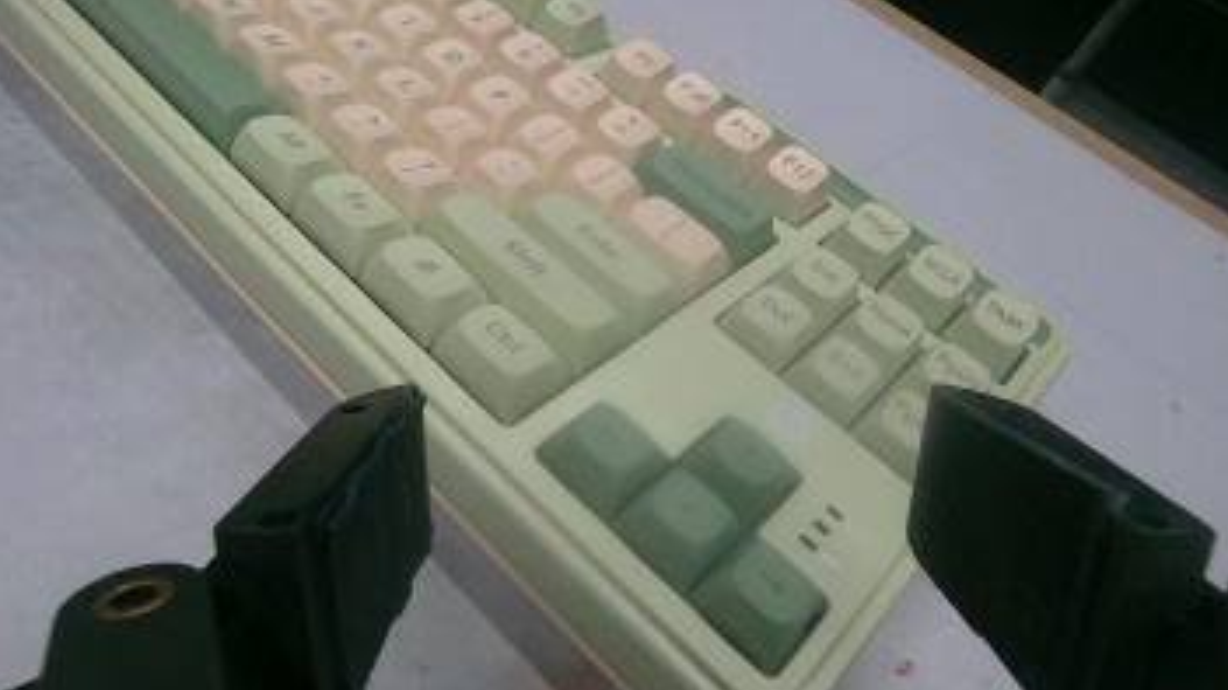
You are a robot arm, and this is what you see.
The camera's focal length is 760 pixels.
How much jaw opening does the Ctrl key at pixel (495, 355) require?
Answer: 0.9 in
Estimate how far the Ctrl key at pixel (495, 355) lies from the keyboard at pixel (533, 229) in the physical scene.
[1] 2.4 in
[2] 1.7 in
Answer: 2
Can you tell how far the Ctrl key at pixel (495, 355) is from the camera?
[1] 20.2 in
[2] 5.7 in
[3] 8.7 in
[4] 13.3 in
Answer: 2
